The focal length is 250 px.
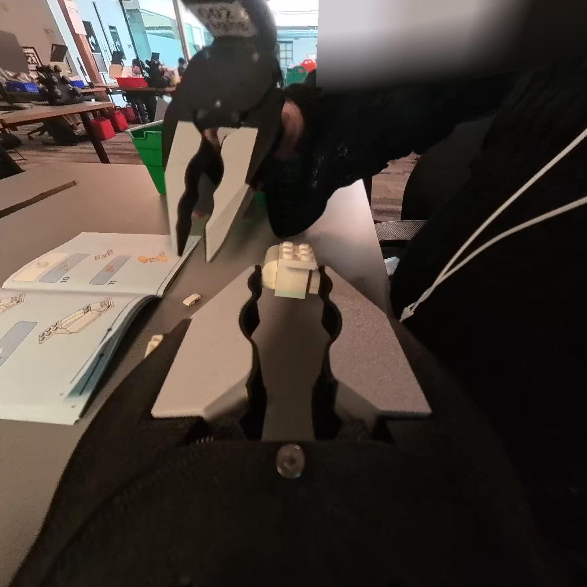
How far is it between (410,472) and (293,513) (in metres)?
0.024

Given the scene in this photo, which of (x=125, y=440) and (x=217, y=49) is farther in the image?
(x=217, y=49)

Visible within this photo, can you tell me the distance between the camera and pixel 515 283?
0.115 m

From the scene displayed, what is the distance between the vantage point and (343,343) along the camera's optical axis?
0.274 feet

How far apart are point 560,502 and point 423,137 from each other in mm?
322

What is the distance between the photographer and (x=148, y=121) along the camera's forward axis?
497.2 centimetres

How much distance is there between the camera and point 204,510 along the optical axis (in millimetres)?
43

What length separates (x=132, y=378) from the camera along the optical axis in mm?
71

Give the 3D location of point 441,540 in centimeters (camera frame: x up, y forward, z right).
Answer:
(-4.1, 4.1, 2.4)

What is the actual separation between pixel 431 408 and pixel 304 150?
0.253m

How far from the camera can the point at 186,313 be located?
23.8 centimetres

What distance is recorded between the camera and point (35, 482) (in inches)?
5.48

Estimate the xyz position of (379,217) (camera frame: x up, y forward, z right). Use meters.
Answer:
(0.681, 2.197, 0.768)

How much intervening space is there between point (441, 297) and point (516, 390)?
6.9 centimetres

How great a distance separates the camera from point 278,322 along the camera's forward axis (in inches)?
9.07

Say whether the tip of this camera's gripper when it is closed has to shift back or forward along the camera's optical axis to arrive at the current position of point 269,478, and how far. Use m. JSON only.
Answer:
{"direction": "back", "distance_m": 0.104}

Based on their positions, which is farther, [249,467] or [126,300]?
[126,300]

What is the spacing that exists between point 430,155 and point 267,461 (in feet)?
3.400

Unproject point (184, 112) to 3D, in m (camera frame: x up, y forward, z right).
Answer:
(0.139, 0.190, -0.084)

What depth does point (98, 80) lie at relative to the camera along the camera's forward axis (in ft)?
15.315

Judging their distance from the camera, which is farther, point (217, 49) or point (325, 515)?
point (217, 49)

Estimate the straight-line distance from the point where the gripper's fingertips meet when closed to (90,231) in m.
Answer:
0.366

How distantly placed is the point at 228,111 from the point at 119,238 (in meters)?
0.254

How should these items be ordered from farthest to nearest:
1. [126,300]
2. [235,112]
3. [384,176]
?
[384,176], [126,300], [235,112]

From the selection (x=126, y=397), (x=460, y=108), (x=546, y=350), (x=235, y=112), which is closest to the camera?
(x=126, y=397)

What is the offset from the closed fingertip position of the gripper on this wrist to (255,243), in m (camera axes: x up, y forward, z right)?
(0.053, 0.182, -0.051)

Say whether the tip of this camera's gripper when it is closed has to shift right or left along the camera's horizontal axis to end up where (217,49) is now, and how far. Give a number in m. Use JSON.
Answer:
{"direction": "left", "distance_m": 0.057}
